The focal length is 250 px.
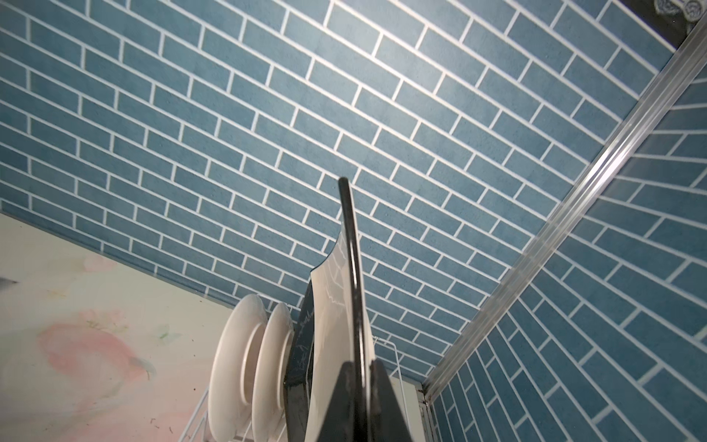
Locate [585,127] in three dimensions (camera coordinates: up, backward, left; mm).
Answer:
(184, -480, -442)

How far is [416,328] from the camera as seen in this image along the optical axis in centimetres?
65.9

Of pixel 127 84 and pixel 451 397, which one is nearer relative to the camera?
pixel 127 84

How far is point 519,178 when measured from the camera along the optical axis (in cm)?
51.7

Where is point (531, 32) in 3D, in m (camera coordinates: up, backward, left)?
(0.315, -0.426, -0.300)

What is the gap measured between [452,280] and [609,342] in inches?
10.92

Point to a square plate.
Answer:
(350,248)

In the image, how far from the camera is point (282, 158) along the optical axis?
1.662 ft

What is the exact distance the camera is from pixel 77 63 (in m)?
0.46

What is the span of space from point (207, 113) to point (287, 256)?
316 millimetres

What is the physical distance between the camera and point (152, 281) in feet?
1.85

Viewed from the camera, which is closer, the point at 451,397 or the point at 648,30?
the point at 648,30

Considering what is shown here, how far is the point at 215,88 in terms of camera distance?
1.530 feet

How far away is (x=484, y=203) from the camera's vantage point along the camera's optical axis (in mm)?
537

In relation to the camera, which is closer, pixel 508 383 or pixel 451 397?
pixel 508 383

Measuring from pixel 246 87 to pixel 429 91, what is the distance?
1.120ft

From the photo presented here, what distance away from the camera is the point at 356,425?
0.07 metres

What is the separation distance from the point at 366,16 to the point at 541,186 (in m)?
0.46
